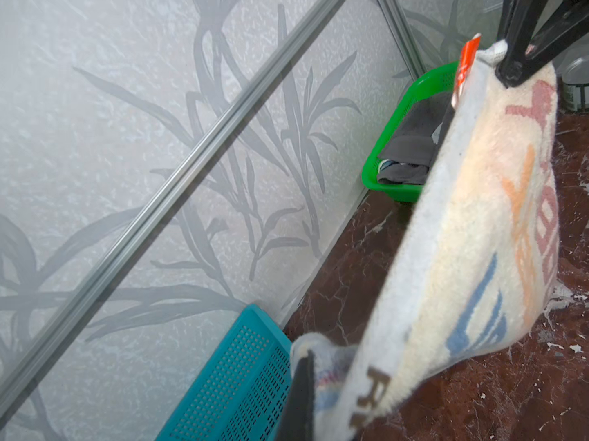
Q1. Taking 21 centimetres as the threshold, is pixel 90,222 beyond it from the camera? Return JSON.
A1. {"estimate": true}

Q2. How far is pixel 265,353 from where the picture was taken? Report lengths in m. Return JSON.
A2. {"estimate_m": 0.666}

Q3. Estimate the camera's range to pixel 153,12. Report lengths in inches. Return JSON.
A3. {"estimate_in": 19.2}

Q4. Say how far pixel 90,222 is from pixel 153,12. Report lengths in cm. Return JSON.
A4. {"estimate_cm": 35.2}

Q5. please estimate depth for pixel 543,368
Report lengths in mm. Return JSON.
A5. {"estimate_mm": 331}

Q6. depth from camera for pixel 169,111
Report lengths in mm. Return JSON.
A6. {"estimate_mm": 528}

